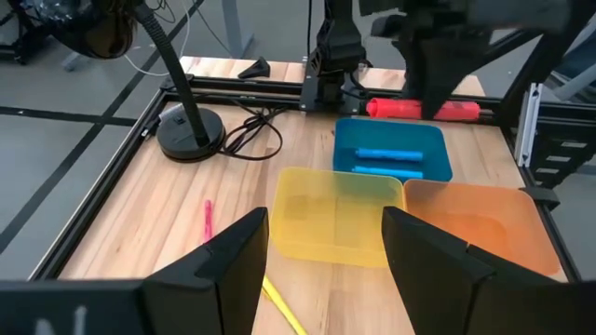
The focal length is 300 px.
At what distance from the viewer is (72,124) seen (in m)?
1.901

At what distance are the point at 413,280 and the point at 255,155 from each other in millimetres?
505

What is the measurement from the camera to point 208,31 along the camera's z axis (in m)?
2.550

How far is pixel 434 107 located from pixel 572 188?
1.819m

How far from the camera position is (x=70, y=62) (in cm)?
228.8

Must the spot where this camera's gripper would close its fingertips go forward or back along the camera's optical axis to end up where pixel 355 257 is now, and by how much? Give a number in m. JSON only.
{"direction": "forward", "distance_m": 0.304}

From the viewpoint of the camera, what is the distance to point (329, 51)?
0.529m

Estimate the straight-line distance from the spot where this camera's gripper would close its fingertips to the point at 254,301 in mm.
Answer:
38

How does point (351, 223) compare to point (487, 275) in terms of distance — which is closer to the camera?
point (487, 275)

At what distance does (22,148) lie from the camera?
1764 mm

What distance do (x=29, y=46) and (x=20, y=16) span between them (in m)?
0.215

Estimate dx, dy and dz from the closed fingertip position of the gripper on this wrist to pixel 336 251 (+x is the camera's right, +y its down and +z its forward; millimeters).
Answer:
(39, 91, 298)

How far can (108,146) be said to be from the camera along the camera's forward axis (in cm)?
177.2

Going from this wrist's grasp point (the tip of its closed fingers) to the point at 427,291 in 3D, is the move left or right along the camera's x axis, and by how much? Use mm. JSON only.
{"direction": "right", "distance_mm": 22}

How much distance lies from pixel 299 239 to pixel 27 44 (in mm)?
3035

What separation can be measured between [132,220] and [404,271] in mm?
499

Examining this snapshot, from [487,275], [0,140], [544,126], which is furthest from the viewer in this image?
[0,140]

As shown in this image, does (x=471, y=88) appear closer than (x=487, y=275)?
No

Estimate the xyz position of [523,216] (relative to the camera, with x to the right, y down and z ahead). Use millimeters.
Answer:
(327, 67, 437)

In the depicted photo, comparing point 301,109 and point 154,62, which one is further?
point 154,62

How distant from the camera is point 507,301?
51 millimetres

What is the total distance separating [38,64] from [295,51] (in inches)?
78.69

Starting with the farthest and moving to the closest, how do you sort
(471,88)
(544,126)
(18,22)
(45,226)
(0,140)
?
1. (18,22)
2. (0,140)
3. (45,226)
4. (471,88)
5. (544,126)

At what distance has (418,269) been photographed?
0.081m

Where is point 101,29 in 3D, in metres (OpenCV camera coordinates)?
(-0.288, -0.204, 0.431)

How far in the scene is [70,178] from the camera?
1.617 metres

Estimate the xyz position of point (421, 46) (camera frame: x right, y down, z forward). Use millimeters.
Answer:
(111, -113, 275)
